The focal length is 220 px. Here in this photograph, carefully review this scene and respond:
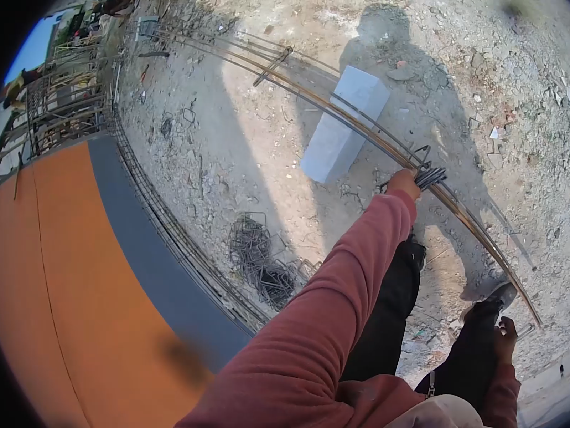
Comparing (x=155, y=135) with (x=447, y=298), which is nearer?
(x=447, y=298)

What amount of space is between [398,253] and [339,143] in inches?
14.34

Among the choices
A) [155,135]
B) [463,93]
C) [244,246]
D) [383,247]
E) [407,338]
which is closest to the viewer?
[383,247]

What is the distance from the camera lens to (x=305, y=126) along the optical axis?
831mm

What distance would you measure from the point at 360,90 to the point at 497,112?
19.19 inches

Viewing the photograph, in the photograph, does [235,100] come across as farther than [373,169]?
Yes

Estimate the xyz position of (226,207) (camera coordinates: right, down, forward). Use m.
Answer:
(-0.347, -0.037, 1.270)

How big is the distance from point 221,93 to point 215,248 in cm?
98.0

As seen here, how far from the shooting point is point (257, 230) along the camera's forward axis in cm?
116.3

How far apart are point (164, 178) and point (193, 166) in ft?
1.657

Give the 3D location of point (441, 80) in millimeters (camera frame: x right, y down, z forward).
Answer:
(489, -447, 475)

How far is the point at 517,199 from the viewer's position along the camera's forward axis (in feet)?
1.417

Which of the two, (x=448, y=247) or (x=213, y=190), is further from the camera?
(x=213, y=190)

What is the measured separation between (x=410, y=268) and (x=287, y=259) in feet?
2.171

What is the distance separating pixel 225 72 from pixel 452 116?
1070 millimetres

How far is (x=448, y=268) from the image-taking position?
2.186 ft

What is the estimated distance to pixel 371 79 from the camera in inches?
18.05

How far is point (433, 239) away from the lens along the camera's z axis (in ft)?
2.218

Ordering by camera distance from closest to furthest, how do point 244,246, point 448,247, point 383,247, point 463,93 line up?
1. point 383,247
2. point 463,93
3. point 448,247
4. point 244,246

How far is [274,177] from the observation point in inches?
39.24

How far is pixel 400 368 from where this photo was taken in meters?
0.957

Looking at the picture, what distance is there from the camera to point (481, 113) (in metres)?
0.433

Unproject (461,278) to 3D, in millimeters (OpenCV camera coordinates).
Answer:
(698, 258, 638)
